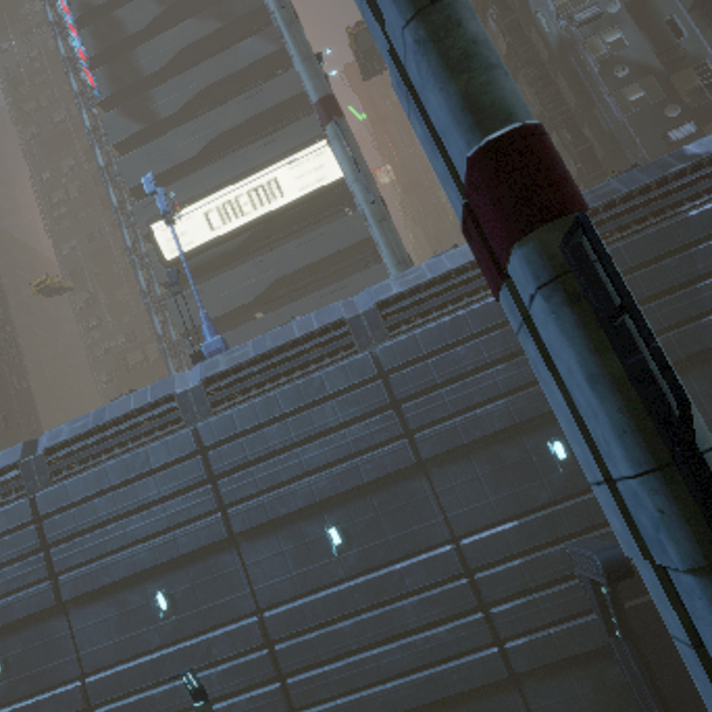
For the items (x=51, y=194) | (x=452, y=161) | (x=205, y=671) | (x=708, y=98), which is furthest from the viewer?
(x=51, y=194)

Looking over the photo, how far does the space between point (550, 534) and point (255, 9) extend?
105ft

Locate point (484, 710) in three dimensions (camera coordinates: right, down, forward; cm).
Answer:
(327, 944, 1784)

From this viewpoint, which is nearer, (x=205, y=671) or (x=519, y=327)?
(x=519, y=327)

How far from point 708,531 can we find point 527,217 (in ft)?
10.9

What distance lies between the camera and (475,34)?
765cm

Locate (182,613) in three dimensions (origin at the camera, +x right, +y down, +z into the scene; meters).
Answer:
(-5.29, 7.79, 19.17)

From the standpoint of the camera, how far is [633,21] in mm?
33706

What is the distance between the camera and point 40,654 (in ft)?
63.4

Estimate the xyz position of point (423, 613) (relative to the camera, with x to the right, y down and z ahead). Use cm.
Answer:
(174, 707, 1834)

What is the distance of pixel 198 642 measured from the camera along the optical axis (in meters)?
18.7

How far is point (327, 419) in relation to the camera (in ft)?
65.0

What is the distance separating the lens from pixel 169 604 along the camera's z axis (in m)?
19.3

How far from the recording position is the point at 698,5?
115ft

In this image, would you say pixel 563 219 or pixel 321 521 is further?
pixel 321 521

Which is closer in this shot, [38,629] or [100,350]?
[38,629]

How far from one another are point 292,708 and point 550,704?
6.88 m

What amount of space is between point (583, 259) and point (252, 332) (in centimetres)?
2730

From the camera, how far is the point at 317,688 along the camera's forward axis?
18.2 m

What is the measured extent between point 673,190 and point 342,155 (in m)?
10.6

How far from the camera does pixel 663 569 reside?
24.5 feet

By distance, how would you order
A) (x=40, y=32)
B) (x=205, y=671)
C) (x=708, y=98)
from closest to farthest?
(x=205, y=671)
(x=708, y=98)
(x=40, y=32)

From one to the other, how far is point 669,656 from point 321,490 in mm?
9697
